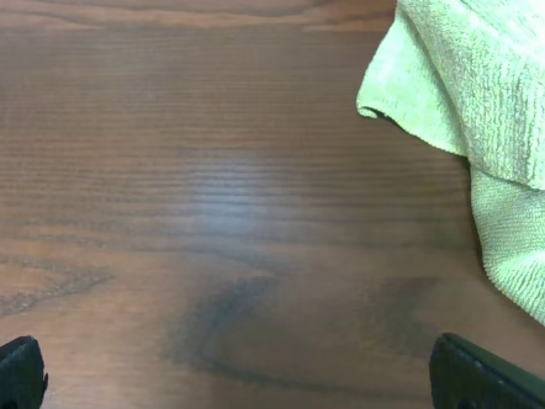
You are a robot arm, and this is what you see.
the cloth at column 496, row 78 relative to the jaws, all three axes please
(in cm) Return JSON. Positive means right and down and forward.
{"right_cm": 11.8, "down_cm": -5.5, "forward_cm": 11.7}
